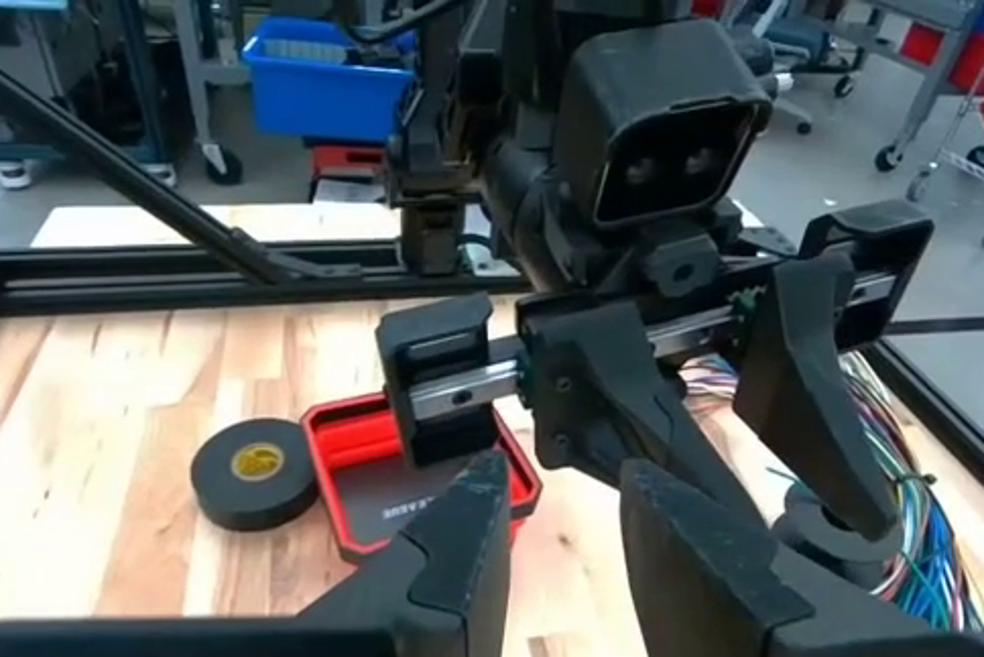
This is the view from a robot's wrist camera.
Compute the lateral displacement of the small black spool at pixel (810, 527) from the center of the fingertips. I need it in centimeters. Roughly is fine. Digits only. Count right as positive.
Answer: 17
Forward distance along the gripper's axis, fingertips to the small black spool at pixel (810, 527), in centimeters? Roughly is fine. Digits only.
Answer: 23
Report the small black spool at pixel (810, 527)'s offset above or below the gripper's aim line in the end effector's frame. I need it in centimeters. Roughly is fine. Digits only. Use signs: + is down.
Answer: 17
